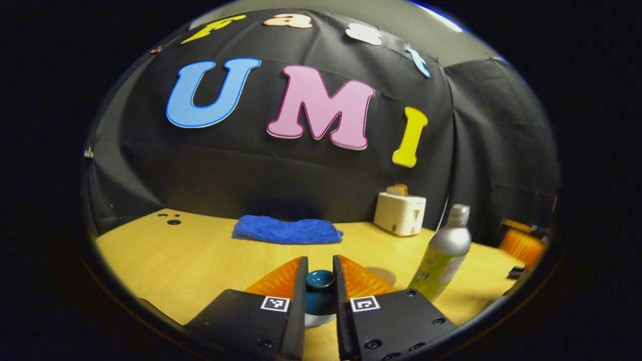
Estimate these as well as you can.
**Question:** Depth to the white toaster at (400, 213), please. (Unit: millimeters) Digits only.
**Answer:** 539

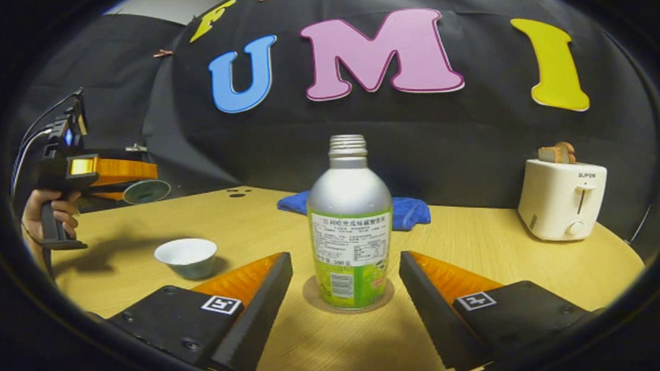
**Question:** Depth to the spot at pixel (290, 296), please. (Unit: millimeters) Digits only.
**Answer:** 199

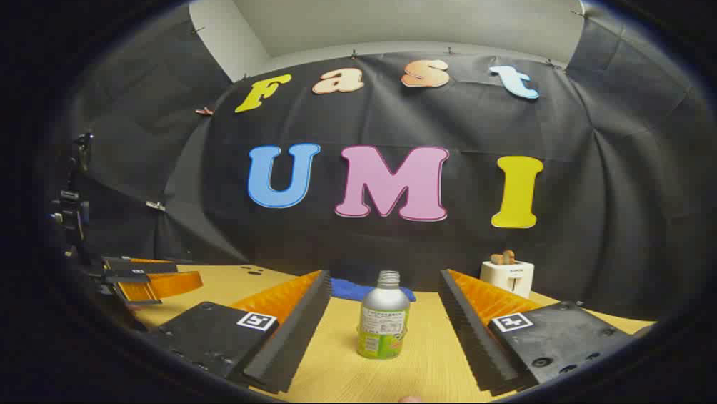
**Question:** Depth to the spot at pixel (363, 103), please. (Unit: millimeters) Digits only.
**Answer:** 778

